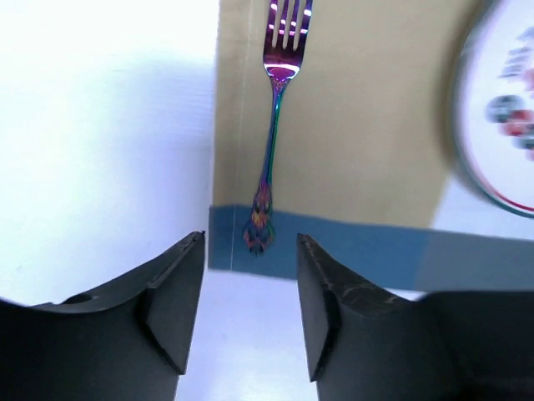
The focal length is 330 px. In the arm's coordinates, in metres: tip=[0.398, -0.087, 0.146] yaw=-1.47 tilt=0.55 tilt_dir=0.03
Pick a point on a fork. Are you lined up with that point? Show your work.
Fork: pixel (274, 125)
Where the gripper would land: (249, 176)
Error right in the picture ≈ 0.019 m
Error up in the picture ≈ 0.038 m
Picture right, in the arm's axes = (cos(yaw), sin(yaw)) = (cos(-1.47), sin(-1.47)) = (0.101, -0.995)
Picture up, in the arm's axes = (-sin(yaw), cos(yaw)) = (0.995, 0.101)
Move = error right * picture right + error up * picture up = 0.019 * (0.101, -0.995) + 0.038 * (0.995, 0.101) = (0.040, -0.015) m
Goal = tip + move = (0.398, -0.087) + (0.040, -0.015) = (0.438, -0.102) m
Distance to move = sqrt(0.040^2 + (-0.015)^2) = 0.043 m
Lined up (within 0.02 m)? 0.043 >= 0.02, so no
